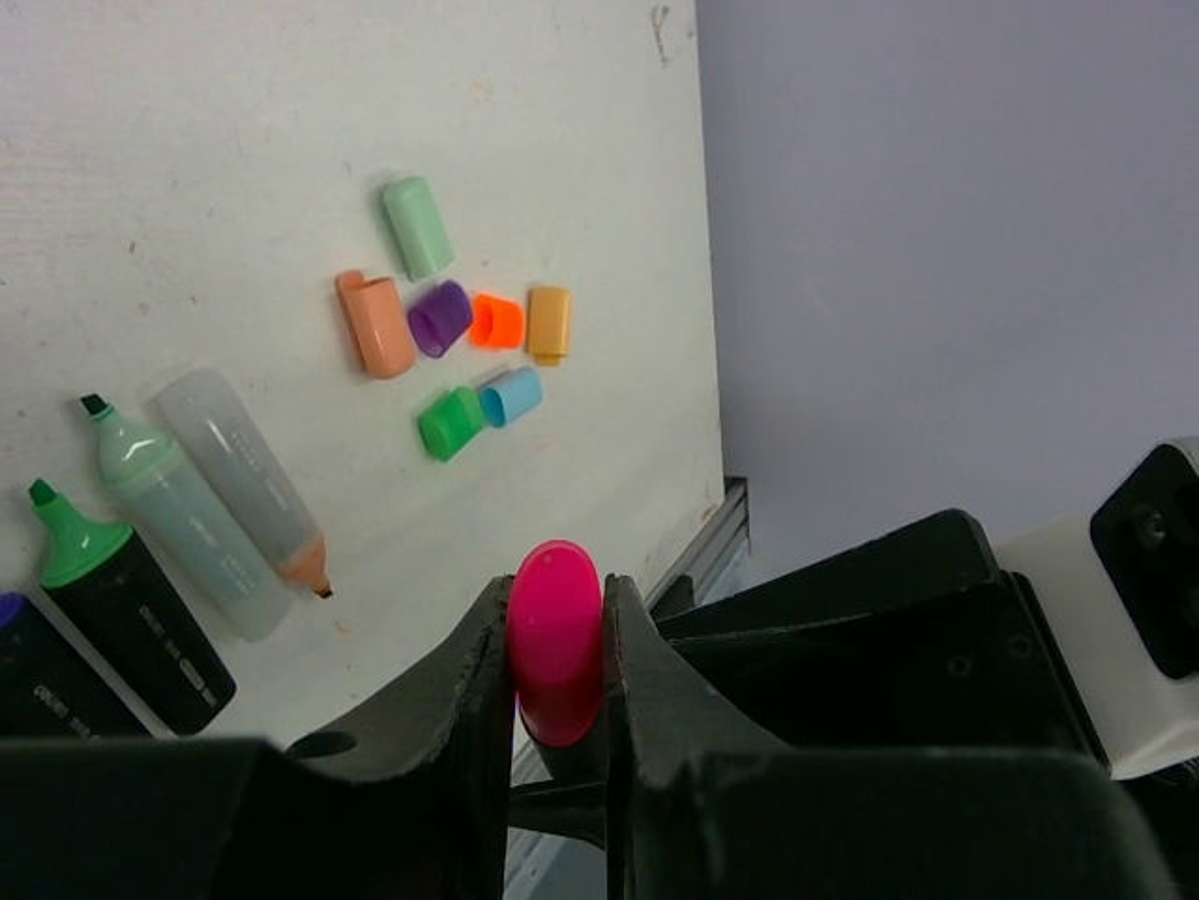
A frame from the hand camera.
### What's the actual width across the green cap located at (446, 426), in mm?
About 24 mm.

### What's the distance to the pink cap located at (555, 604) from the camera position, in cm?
About 12.0 cm.

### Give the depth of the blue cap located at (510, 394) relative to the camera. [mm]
About 389 mm.

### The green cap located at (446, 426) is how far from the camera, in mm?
About 348 mm.

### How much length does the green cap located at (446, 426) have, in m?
About 0.035 m.

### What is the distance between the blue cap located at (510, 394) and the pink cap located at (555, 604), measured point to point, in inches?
About 11.0 in.

